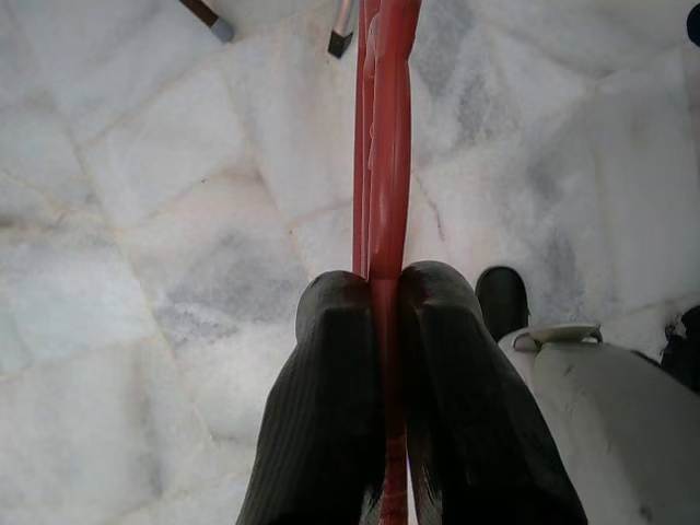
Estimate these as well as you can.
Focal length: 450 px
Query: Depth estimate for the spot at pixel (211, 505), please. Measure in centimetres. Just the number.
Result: 70.3
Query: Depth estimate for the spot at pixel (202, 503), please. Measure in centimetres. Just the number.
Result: 70.4
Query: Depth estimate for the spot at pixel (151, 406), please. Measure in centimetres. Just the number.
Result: 70.5
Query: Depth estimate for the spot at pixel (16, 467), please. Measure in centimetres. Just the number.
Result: 73.2
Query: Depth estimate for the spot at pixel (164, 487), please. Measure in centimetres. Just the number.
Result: 70.5
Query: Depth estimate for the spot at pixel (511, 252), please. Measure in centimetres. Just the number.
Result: 60.6
